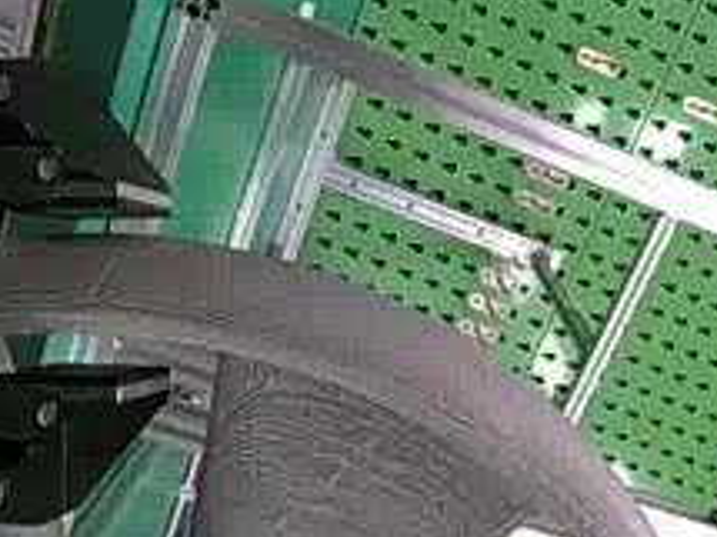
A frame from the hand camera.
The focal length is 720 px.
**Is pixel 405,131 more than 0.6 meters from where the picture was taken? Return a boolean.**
true

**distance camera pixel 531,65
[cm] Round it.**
approximately 115 centimeters

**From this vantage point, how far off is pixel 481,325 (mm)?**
approximately 1278 millimeters

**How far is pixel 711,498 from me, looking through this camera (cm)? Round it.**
approximately 134 centimeters

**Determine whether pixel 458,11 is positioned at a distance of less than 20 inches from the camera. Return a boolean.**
false

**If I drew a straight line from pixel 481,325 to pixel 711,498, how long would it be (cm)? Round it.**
approximately 60 centimeters

